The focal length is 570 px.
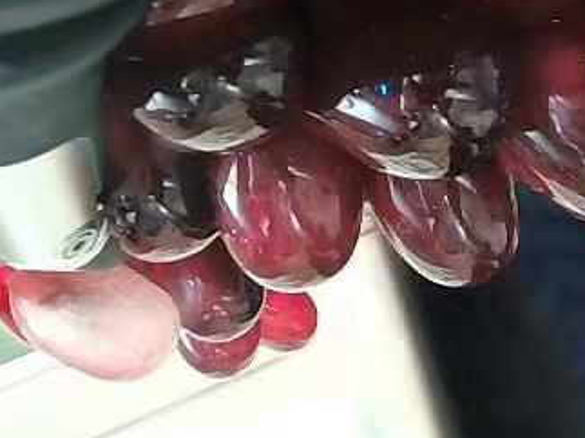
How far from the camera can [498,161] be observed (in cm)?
7.4

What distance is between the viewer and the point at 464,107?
0.206 feet

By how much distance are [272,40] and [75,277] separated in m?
0.065

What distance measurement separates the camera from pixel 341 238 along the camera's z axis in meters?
0.083

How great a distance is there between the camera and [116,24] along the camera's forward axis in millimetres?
60

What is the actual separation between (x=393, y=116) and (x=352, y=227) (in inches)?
0.95

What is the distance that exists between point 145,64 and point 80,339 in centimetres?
6.6

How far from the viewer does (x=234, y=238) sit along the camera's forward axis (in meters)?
0.085

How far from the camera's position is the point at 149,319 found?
11.8 cm

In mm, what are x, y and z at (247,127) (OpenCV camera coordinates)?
(-5, -11, 71)

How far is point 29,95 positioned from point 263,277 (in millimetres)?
40

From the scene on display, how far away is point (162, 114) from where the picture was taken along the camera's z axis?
0.071 meters

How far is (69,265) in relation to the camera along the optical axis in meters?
0.091

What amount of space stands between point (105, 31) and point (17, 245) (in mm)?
37

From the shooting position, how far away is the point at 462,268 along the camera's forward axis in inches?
3.28

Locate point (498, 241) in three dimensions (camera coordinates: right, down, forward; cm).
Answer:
(3.0, 0.3, 8.1)

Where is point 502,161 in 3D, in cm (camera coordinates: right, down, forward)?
(2.8, -0.8, 7.4)
